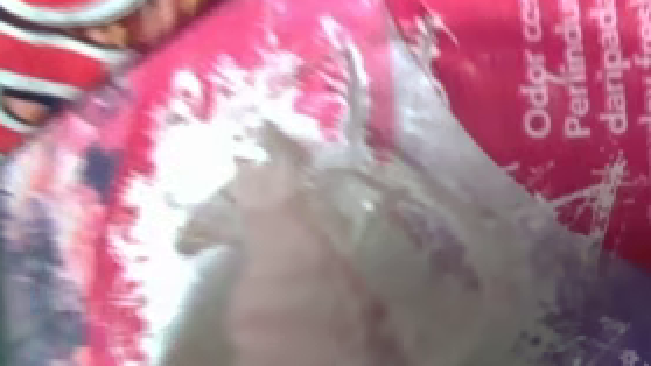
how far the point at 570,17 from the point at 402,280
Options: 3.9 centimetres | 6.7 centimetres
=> 3.9 centimetres
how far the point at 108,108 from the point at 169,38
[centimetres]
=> 1.4 centimetres
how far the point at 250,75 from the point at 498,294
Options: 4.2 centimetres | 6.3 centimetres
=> 4.2 centimetres
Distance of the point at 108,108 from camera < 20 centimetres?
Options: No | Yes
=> Yes
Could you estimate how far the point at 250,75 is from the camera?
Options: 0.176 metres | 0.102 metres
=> 0.102 metres
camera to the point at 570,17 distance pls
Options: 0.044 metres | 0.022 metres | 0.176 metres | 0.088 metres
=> 0.088 metres
